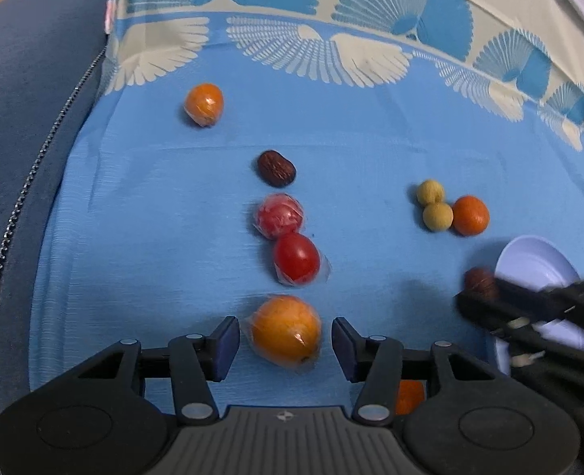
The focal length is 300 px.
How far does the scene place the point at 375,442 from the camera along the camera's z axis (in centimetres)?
4.8

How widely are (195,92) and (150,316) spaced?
0.20 m

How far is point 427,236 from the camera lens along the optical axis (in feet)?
0.80

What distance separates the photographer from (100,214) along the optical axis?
0.20m

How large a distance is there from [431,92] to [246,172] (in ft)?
1.03

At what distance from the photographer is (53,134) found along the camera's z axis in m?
0.19

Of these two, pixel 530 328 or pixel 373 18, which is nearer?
pixel 530 328

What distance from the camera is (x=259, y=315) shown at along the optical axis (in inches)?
6.18

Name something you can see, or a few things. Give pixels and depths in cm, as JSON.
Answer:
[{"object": "plate", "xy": [534, 258], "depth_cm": 23.3}, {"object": "red tomato", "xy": [297, 258], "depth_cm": 18.1}, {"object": "wrapped red fruit", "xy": [280, 216], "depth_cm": 19.6}, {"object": "wrapped orange", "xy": [203, 104], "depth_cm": 24.0}, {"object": "bare orange", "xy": [471, 214], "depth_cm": 23.6}, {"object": "plastic-wrapped orange", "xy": [286, 332], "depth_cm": 14.9}]

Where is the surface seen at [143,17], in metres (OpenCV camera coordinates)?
(-0.200, -0.304, 0.291)

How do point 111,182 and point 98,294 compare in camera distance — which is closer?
point 98,294

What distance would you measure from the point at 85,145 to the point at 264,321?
23.3 cm

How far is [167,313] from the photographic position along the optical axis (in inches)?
6.85

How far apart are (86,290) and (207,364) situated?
0.14 m

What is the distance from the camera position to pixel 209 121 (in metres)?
0.25

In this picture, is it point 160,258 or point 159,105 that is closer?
point 160,258

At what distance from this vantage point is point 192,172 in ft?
0.76

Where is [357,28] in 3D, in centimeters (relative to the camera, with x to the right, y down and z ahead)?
(10.5, -33.3, 38.4)
